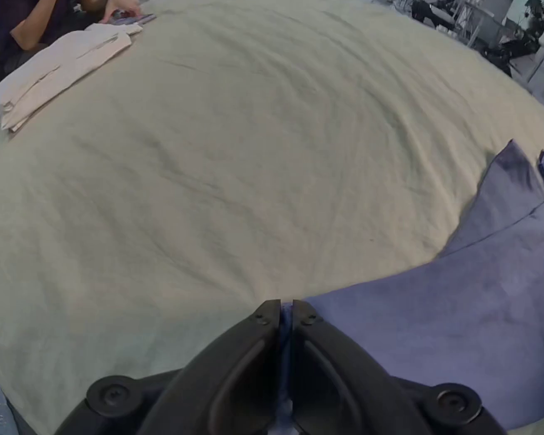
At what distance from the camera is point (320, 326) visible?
8.5 centimetres

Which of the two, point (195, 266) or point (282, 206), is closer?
point (195, 266)

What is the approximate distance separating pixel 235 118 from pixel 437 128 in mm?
225

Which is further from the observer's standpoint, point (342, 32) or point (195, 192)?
point (342, 32)

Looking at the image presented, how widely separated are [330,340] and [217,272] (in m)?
0.084

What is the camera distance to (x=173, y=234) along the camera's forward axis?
0.147 meters

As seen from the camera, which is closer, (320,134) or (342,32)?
(320,134)

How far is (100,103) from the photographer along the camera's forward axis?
20.4 centimetres

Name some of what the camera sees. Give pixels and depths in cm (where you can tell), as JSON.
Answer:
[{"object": "folded white cloth", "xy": [61, 73]}, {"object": "shirt", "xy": [475, 298], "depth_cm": 13.2}]

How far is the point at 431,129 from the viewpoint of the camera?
21.3 cm

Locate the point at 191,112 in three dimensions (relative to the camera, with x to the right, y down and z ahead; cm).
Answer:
(-7.6, -9.7, 19.8)

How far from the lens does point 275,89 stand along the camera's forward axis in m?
0.219

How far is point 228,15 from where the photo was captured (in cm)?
33.5

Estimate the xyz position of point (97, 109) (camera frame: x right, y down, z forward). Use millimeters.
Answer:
(-198, -116, 200)

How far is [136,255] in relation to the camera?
5.48 inches

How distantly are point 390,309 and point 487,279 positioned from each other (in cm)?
10.4

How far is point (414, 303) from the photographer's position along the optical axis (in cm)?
13.3

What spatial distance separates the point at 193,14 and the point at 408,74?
1.389 feet
